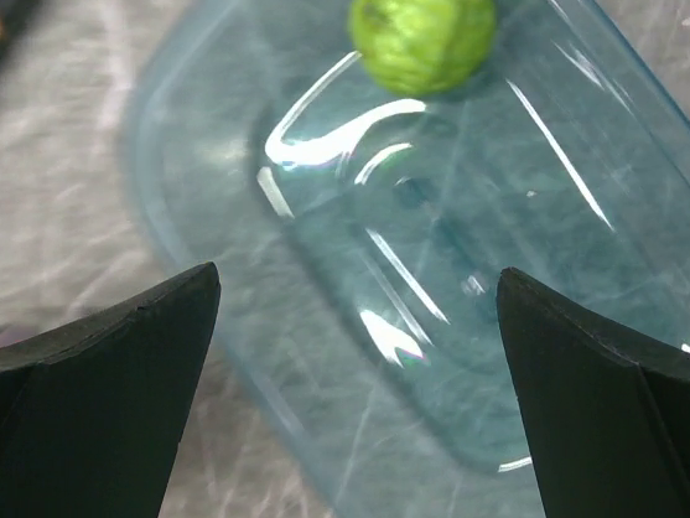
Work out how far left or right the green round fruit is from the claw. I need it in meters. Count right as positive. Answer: 0.028
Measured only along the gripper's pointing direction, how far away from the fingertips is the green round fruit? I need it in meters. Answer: 0.132
